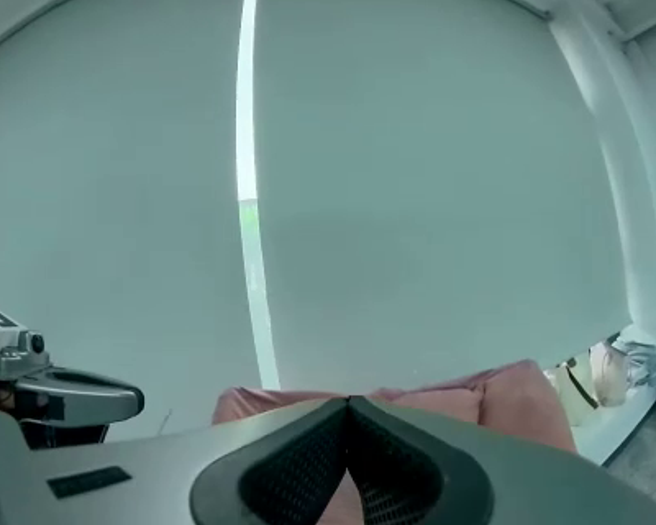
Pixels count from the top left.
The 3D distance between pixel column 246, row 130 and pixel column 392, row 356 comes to 70.8 cm.
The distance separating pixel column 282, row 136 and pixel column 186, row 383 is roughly 67.5 cm.
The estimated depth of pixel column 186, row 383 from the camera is 54.2 cm.
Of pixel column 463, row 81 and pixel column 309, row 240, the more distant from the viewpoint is pixel column 463, row 81.
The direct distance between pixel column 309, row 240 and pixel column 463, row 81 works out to 80.4 cm.
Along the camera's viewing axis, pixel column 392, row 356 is 60.9 cm out.
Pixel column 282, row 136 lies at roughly 61.2 cm from the camera.
